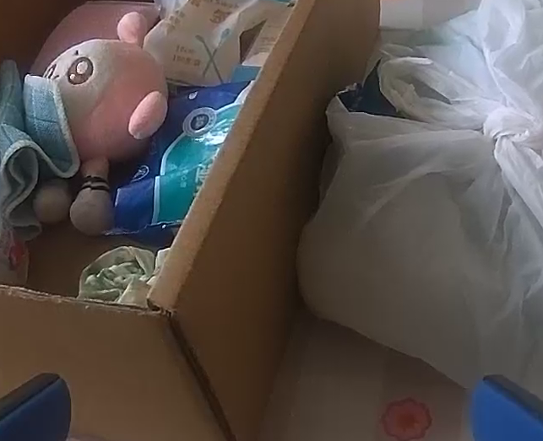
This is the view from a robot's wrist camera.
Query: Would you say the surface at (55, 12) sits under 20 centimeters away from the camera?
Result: No.
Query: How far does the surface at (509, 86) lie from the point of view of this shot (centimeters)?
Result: About 24.8 centimeters from the camera.
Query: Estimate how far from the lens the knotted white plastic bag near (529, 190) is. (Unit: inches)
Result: Close to 9.0 inches.
